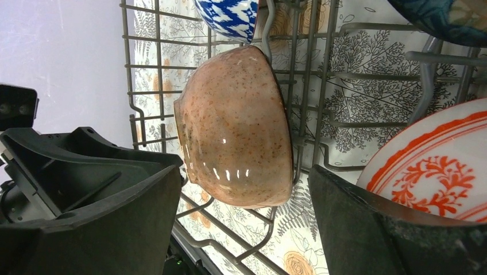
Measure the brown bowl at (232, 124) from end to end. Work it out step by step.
True size ≈ 10.8 cm
Opposite edges: (217, 55), (249, 207)
Size in pixels = √((249 - 217)² + (207 - 55)²) = 155 px
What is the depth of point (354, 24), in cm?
17.4
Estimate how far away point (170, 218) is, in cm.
12.7
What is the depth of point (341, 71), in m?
0.189
